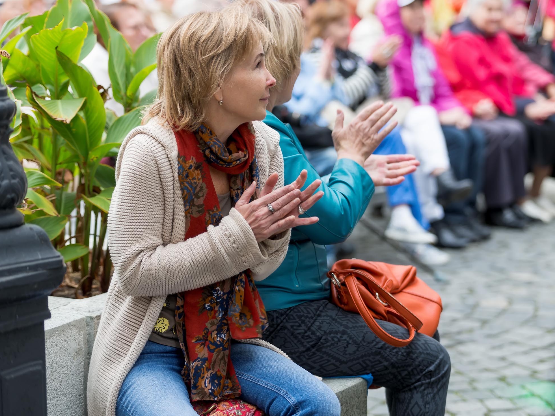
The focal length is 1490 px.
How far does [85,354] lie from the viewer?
4.64 meters

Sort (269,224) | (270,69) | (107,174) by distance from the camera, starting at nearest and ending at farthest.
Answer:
(269,224), (270,69), (107,174)

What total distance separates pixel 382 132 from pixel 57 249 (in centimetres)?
135

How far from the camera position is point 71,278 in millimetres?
6010

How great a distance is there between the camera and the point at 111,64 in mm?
5663

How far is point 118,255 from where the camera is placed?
3.95 metres

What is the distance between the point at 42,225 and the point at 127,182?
144cm

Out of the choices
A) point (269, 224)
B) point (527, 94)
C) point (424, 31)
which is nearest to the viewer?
point (269, 224)

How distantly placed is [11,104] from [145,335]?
0.89m

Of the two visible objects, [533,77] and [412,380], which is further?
[533,77]

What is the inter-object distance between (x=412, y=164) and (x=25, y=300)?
2.23 m

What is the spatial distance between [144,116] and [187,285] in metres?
0.81

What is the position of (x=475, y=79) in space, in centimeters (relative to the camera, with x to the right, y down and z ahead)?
(184, -120, 1382)

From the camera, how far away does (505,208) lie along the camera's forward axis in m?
13.8

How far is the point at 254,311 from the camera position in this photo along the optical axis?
169 inches

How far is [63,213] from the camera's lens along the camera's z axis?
5.67 metres

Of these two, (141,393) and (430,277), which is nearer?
(141,393)

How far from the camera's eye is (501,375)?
24.1 ft

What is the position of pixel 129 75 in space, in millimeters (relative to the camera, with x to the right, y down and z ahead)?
(-582, -522, 5869)

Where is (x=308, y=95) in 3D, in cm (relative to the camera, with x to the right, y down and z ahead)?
(22, -81, 1063)

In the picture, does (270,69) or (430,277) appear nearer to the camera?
(270,69)

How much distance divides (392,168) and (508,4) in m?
9.34

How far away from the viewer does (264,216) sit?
13.3ft
